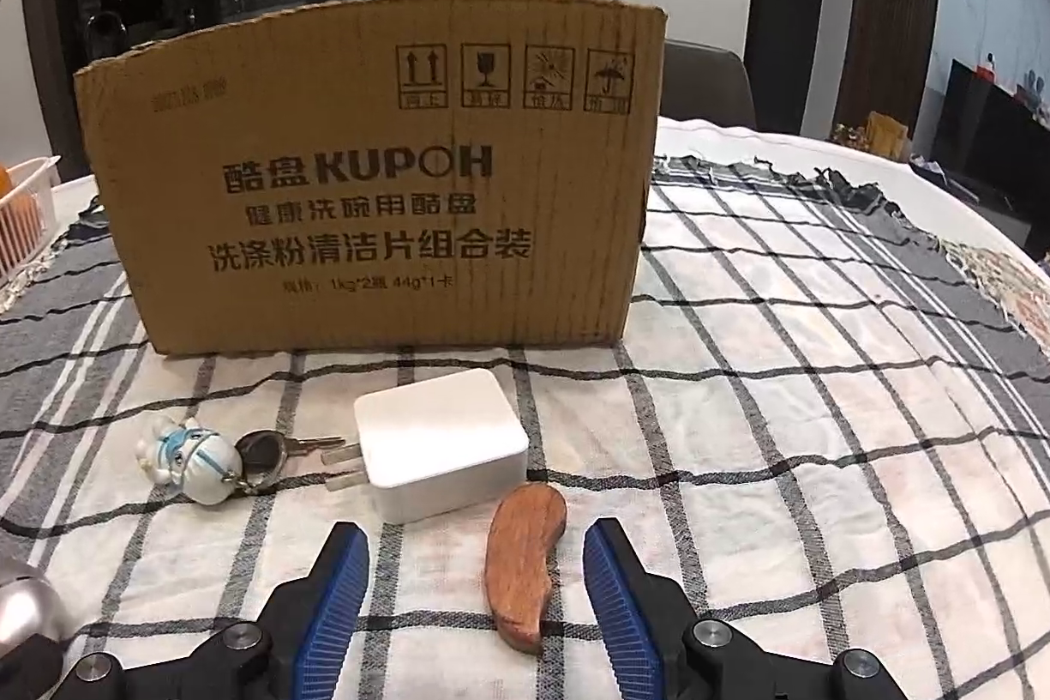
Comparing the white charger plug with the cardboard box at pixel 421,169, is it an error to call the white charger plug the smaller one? no
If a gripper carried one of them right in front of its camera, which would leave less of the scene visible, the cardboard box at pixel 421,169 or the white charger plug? the cardboard box
